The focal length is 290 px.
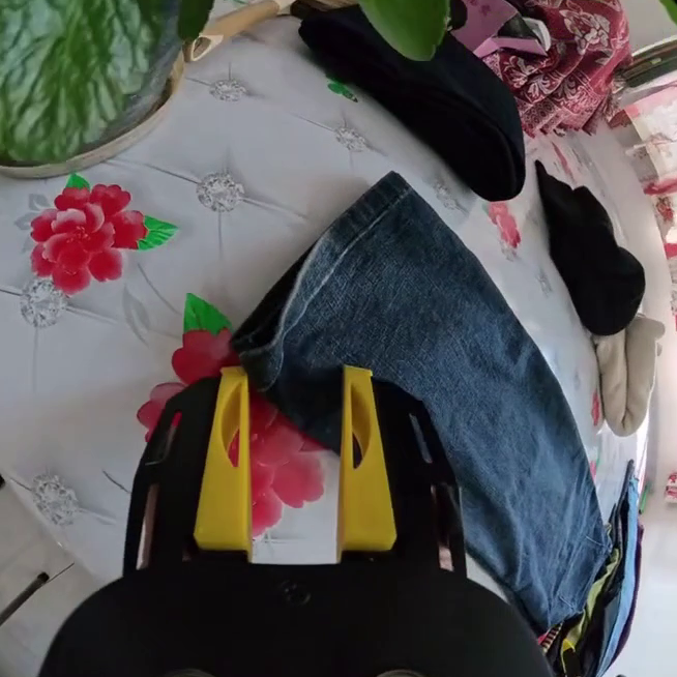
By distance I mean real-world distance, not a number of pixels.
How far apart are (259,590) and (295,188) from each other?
23.4 centimetres

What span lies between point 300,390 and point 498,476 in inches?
9.52

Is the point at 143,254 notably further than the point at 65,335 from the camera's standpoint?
Yes

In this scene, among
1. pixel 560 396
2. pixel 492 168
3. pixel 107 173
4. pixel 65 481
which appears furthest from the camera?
pixel 560 396

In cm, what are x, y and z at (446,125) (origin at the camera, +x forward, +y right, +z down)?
(25.6, 12.0, -22.5)

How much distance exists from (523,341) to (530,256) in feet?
0.53

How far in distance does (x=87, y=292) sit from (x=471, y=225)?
36.0 cm

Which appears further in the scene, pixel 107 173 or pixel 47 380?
pixel 107 173

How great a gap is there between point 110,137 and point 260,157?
11.1 cm

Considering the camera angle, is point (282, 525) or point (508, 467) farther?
point (508, 467)

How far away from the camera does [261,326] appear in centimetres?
17.3

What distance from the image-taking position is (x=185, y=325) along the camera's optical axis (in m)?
0.16

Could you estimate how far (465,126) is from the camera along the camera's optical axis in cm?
24.6

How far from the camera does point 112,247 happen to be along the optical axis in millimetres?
140

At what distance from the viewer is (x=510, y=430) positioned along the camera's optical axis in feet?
0.95

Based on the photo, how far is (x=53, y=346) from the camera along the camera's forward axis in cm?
11.4

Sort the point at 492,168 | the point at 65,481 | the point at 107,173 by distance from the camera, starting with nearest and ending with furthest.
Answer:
the point at 65,481 → the point at 107,173 → the point at 492,168

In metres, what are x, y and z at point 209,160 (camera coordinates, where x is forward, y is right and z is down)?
(0.180, -0.090, -0.133)

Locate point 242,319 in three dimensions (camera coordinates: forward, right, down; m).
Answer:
(0.176, -0.060, -0.013)

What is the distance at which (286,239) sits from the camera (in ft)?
0.65

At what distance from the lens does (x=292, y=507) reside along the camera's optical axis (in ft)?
0.56

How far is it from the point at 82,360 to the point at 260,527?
0.15 m

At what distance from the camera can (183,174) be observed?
0.17 metres
